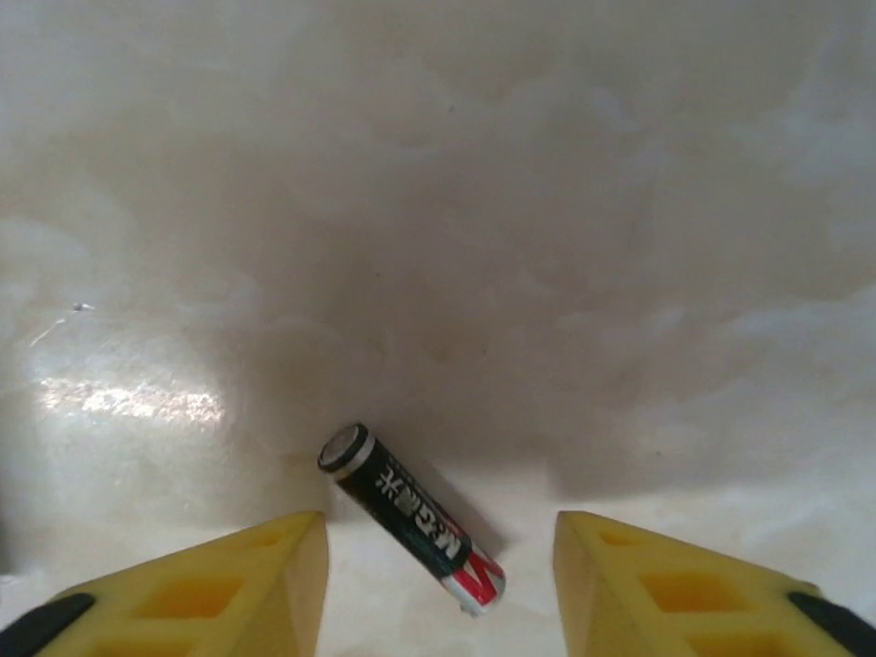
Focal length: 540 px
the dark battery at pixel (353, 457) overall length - 0.043 m.
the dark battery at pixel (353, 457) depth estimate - 0.086 m.
